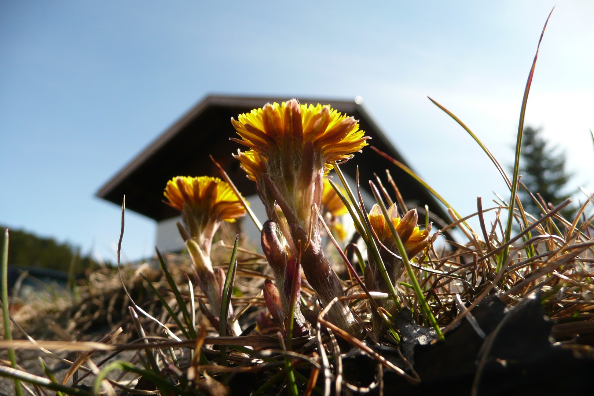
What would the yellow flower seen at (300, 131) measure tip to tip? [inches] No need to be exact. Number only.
1
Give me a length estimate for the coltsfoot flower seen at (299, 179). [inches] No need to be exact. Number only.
2
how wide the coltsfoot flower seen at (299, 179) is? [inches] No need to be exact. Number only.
1
